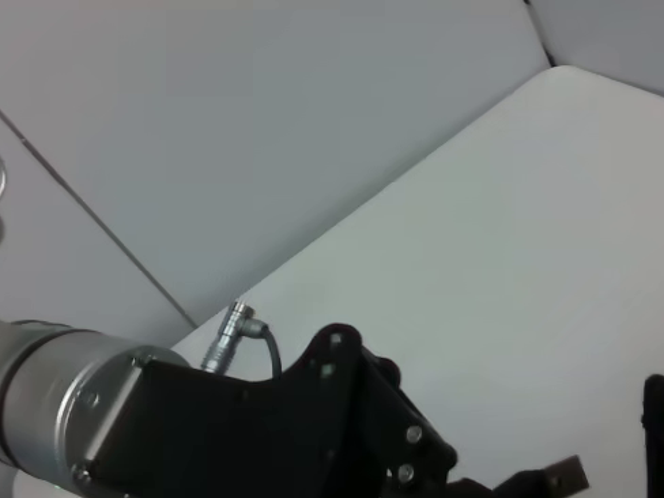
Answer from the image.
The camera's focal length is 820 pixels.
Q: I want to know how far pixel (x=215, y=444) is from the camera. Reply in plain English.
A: 24.6 centimeters from the camera.
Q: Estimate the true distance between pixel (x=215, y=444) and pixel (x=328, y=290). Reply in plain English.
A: Estimated: 41.4 centimeters.
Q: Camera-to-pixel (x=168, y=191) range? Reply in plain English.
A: Around 69.6 centimeters.
